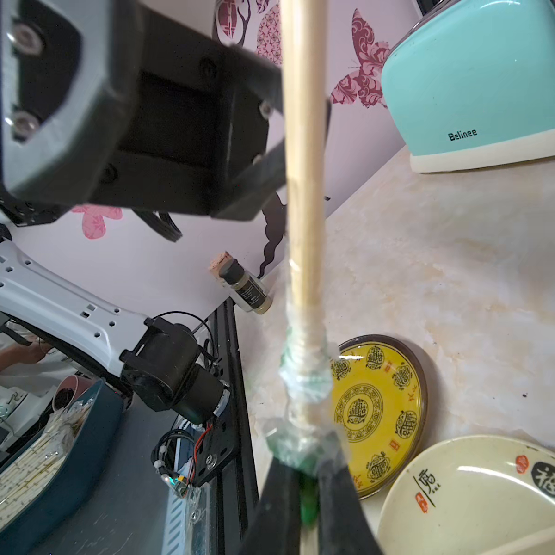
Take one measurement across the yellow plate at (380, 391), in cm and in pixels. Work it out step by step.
Real size ≈ 13.4 cm
Edges: (377, 335), (383, 486)
Apparent size = √((383 − 377)² + (486 − 335)²) = 151 px
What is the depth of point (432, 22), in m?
0.370
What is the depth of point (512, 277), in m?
0.304
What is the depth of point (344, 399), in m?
0.327
